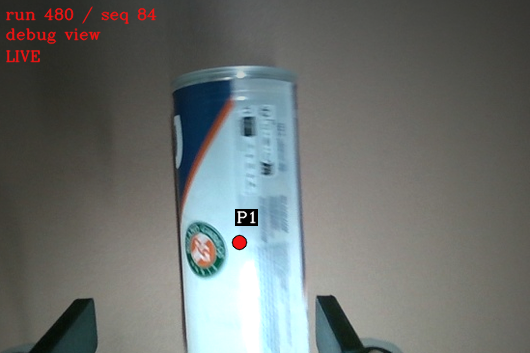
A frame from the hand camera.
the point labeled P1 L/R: right
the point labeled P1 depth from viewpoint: 7 in
